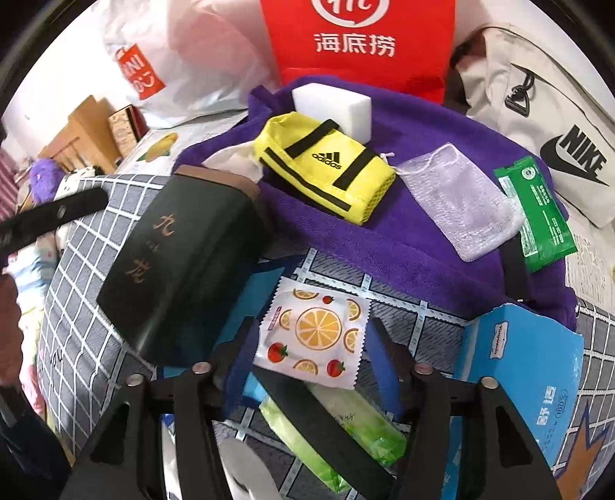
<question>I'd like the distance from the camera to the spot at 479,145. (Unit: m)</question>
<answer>0.19 metres.</answer>
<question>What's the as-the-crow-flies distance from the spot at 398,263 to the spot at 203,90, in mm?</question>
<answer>321 millimetres.</answer>
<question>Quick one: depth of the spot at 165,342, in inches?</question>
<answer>4 inches.</answer>
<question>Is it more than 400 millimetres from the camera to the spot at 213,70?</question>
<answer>No.</answer>
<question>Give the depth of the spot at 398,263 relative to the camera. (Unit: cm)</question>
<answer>13 centimetres.</answer>
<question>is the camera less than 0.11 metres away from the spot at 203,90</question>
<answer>No.</answer>
